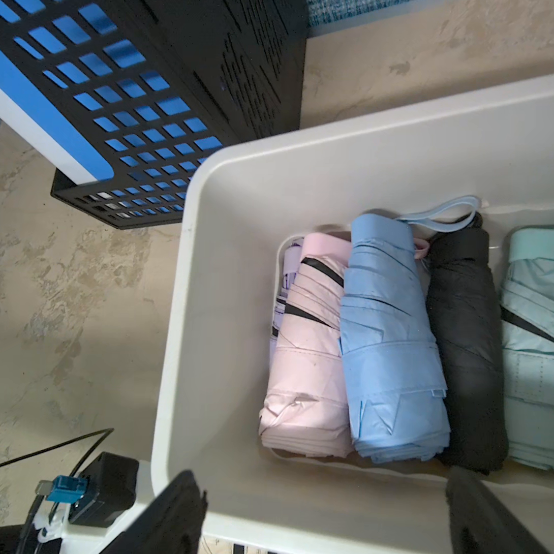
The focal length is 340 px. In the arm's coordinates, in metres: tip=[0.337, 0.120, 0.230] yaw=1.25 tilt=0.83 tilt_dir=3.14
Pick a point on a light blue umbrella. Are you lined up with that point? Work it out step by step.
Light blue umbrella: at (392, 361)
Where the gripper would land if lowered straight down: (389, 454)
Gap right in the picture: about 0.004 m
Gap up in the picture: about 0.050 m
Picture right, in the arm's axes = (cos(yaw), sin(yaw)) = (cos(1.25), sin(1.25)) = (0.315, 0.949)
Picture up, in the arm's axes = (-sin(yaw), cos(yaw)) = (-0.949, 0.315)
Move = gap right * picture right + gap up * picture up = 0.004 * (0.315, 0.949) + 0.050 * (-0.949, 0.315) = (-0.046, 0.020) m
Goal = tip + move = (0.337, 0.120) + (-0.046, 0.020) = (0.291, 0.140) m
Distance to move = sqrt((-0.046)^2 + 0.020^2) = 0.050 m
Lined up (within 0.02 m)? 0.050 >= 0.02, so no
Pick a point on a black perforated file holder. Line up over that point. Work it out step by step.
Black perforated file holder: at (172, 78)
Where the gripper would land if lowered straight down: (389, 454)
Gap right in the picture: about -0.119 m
Gap up in the picture: about 0.215 m
Picture right, in the arm's axes = (cos(yaw), sin(yaw)) = (cos(1.25), sin(1.25)) = (0.315, 0.949)
Picture up, in the arm's axes = (-sin(yaw), cos(yaw)) = (-0.949, 0.315)
Move = gap right * picture right + gap up * picture up = -0.119 * (0.315, 0.949) + 0.215 * (-0.949, 0.315) = (-0.242, -0.045) m
Goal = tip + move = (0.337, 0.120) + (-0.242, -0.045) = (0.095, 0.075) m
Distance to move = sqrt((-0.242)^2 + (-0.045)^2) = 0.246 m
Lined up already (within 0.02 m)? 0.246 >= 0.02, so no
